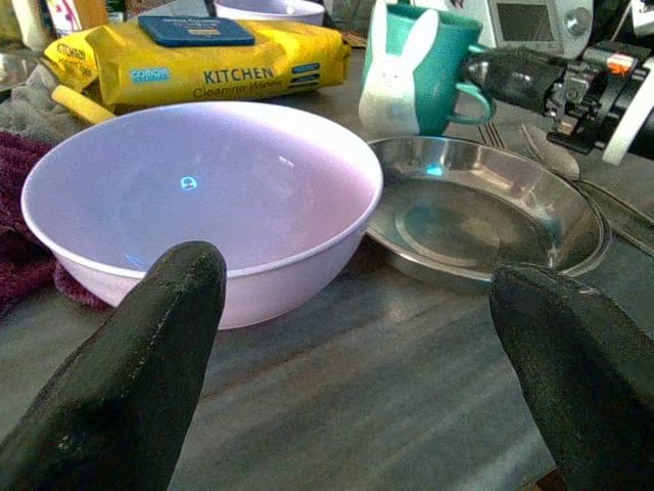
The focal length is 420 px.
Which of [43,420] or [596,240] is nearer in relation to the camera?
[43,420]

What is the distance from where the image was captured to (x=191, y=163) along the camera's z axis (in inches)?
8.74

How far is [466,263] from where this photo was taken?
22.9 cm

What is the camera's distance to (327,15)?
60.1 centimetres

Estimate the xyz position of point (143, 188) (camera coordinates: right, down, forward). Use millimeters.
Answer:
(-92, -28, 203)

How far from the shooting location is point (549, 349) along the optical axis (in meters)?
0.08

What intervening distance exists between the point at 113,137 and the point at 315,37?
0.862ft

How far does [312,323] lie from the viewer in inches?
7.40

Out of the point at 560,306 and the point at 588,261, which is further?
the point at 588,261

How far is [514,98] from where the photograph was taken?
26.5cm

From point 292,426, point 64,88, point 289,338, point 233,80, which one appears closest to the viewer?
point 292,426

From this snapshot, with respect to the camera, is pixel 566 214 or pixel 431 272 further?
pixel 566 214

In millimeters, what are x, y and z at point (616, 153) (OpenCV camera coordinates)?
(161, -52, 233)

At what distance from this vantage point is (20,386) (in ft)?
0.50

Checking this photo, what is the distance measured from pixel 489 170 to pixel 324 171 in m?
0.14

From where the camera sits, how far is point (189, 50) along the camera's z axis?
0.34 meters

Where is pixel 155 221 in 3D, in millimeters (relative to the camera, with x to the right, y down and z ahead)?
(-84, -11, 199)

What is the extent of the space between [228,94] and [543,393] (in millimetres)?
340

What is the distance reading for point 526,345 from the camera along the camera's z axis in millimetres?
85

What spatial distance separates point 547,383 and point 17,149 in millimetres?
287

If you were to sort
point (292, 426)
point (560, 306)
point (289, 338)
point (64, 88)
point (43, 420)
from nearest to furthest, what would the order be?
1. point (43, 420)
2. point (560, 306)
3. point (292, 426)
4. point (289, 338)
5. point (64, 88)

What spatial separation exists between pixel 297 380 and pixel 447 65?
22.8 cm

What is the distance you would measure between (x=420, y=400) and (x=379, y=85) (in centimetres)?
21.5
